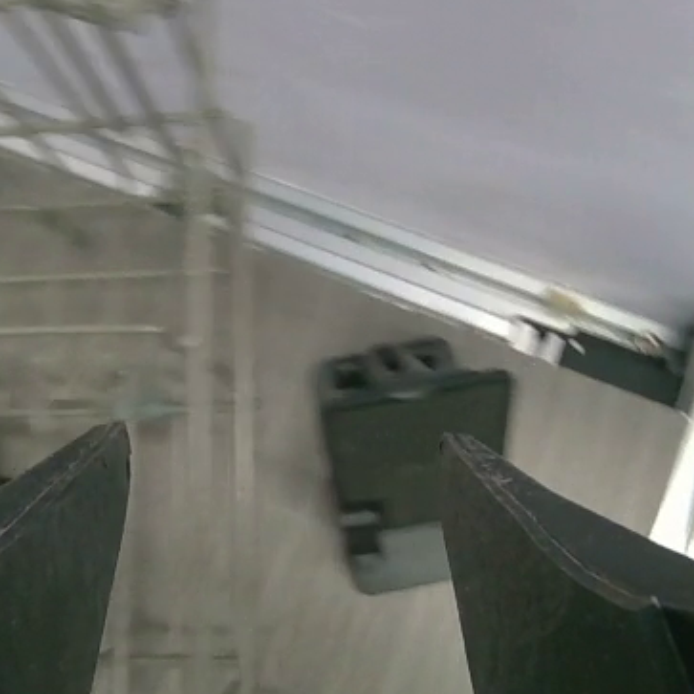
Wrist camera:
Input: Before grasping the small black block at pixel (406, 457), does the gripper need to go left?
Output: no
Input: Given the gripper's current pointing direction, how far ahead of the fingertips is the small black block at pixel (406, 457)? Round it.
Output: about 0.07 m
